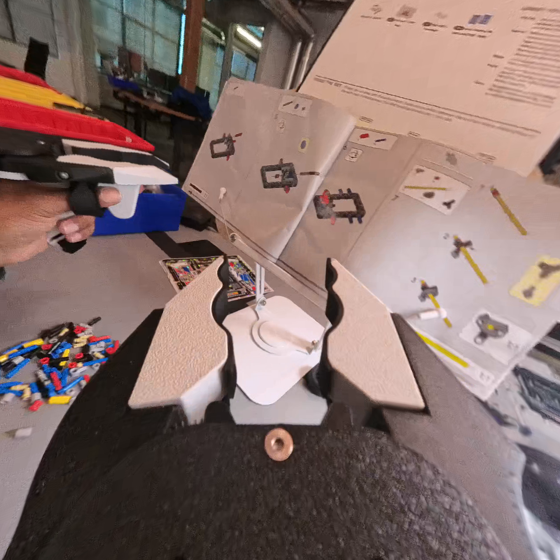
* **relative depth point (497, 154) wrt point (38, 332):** -7.9 centimetres
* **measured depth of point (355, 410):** 6.7 centimetres
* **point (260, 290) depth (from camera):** 44.2 centimetres
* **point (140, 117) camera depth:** 339.2 centimetres
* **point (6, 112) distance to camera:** 61.5 centimetres
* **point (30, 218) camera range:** 22.1 centimetres
